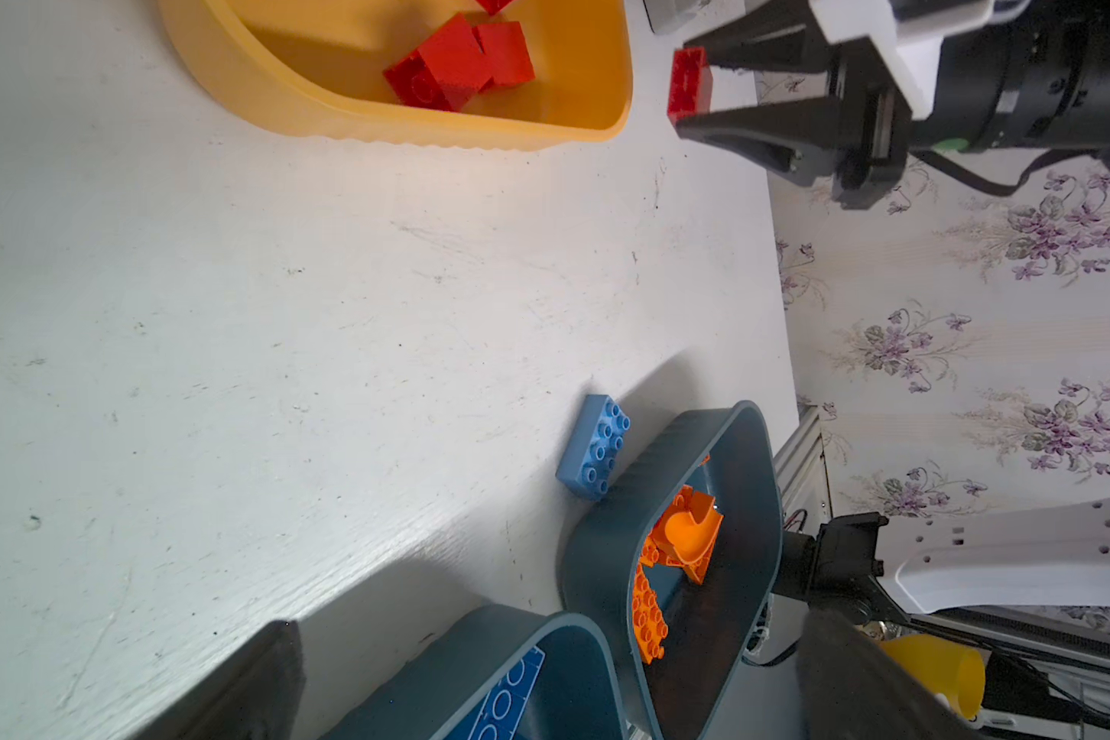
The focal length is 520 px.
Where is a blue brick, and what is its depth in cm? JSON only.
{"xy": [594, 444], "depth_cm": 35.3}
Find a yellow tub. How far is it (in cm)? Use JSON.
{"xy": [288, 30], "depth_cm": 22.8}
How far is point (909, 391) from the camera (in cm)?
73.2
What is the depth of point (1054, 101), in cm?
20.6
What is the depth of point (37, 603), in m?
0.166
